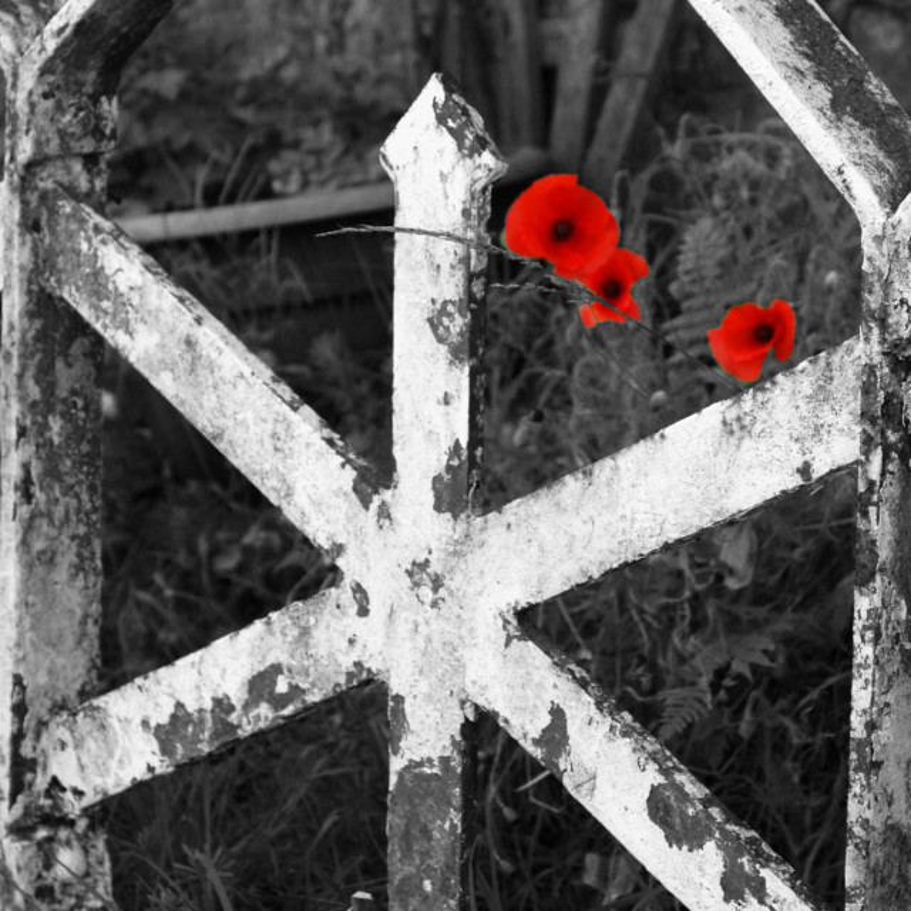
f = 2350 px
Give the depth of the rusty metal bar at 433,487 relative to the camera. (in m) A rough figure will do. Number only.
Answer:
1.3
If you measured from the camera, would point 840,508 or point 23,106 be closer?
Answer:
point 23,106
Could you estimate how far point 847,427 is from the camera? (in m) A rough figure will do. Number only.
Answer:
1.1
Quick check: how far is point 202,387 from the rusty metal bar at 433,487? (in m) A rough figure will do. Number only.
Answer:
0.2
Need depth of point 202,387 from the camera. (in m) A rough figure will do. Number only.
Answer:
1.4
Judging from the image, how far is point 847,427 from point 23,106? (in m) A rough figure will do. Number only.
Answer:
0.6
